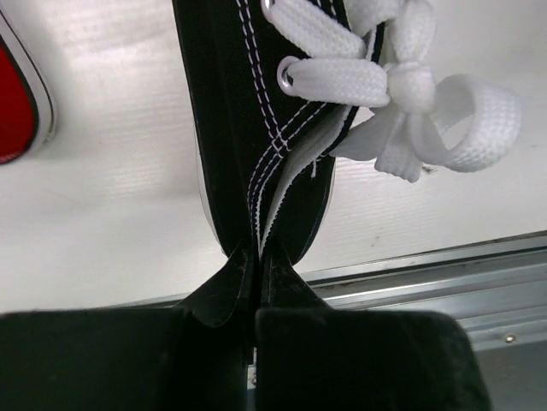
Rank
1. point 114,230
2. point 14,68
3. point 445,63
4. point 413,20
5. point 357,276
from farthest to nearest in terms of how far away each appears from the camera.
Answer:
1. point 357,276
2. point 114,230
3. point 445,63
4. point 14,68
5. point 413,20

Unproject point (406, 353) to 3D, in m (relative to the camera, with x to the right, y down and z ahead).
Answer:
(0.012, 0.013, 0.031)

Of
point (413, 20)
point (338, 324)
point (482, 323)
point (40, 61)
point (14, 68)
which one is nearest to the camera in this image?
point (338, 324)

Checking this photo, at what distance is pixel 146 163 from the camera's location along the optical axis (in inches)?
8.86

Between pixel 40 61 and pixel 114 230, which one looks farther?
pixel 114 230

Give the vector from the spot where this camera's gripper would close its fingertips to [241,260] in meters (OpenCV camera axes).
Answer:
(-0.006, 0.001, -0.035)

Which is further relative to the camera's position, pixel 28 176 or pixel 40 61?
pixel 28 176

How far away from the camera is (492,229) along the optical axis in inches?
10.74

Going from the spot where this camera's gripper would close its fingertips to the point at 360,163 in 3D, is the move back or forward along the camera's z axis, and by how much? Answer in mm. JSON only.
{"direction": "forward", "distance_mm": 91}

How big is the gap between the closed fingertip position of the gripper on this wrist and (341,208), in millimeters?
118

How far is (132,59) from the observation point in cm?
20.0

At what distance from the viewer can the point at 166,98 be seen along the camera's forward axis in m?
0.21

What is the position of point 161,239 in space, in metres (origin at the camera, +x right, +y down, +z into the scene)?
(-0.084, 0.021, 0.247)

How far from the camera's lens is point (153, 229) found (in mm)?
244

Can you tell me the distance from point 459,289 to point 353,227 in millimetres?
122

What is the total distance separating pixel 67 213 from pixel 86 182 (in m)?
0.03

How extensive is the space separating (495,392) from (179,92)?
0.42 meters

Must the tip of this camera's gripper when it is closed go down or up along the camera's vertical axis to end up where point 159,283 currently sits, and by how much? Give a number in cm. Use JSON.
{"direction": "down", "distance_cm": 4.1}

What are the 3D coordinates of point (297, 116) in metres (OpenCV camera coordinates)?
(0.007, -0.031, 0.113)

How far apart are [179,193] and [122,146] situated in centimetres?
4.7

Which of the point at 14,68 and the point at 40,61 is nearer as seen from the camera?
the point at 14,68

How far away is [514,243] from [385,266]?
0.12 metres

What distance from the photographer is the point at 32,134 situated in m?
0.18

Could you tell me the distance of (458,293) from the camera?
0.966ft

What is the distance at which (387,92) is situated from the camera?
0.305ft

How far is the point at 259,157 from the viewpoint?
0.12 m

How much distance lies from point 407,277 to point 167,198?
0.673 feet
